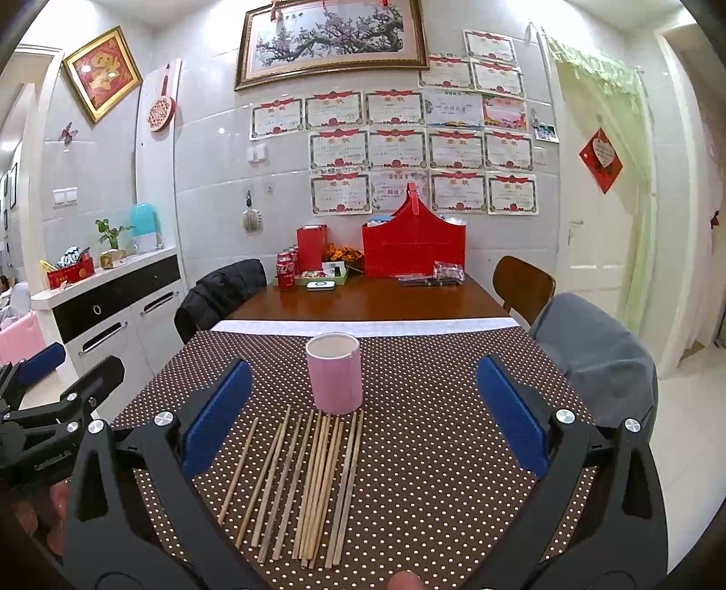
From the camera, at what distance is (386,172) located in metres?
1.187

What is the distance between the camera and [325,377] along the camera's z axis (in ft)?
1.243

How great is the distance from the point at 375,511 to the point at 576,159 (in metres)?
1.766

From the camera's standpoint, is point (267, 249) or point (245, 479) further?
point (267, 249)

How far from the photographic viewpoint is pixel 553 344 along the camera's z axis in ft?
1.918

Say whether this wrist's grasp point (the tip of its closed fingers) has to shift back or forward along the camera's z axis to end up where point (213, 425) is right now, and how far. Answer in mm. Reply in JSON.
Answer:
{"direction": "back", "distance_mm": 55}

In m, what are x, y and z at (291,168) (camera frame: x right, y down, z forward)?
(-0.341, -0.529, 1.206)

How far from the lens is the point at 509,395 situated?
0.269 ft

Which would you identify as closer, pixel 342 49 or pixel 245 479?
pixel 245 479

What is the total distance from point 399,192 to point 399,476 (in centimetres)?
113.2

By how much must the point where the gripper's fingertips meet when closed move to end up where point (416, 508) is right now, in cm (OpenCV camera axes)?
(5.7, 21.7, 10.4)

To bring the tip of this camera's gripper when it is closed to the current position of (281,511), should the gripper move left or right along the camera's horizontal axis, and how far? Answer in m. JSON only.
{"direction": "left", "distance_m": 0.095}

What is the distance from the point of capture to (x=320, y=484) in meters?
0.268

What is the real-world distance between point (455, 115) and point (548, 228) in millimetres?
729

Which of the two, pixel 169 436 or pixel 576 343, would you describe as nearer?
pixel 169 436

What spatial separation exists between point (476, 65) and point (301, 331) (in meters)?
1.410

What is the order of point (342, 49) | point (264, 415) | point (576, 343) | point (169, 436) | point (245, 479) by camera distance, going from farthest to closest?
1. point (342, 49)
2. point (576, 343)
3. point (264, 415)
4. point (245, 479)
5. point (169, 436)

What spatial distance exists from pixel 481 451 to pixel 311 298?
715 millimetres

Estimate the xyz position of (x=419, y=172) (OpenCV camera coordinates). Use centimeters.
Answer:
(24.8, -49.2, 117.6)

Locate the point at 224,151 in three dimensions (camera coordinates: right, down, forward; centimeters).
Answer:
(-71.4, -66.5, 119.4)

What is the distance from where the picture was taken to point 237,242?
1322 mm

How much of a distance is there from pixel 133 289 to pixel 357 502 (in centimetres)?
132.6

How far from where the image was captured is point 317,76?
3.497 ft

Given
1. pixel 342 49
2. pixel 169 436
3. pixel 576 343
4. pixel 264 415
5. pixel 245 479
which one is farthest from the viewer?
pixel 342 49

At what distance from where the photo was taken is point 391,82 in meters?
1.057

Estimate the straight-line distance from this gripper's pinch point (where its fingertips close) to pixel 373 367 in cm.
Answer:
41.5

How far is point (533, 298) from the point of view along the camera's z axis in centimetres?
83.5
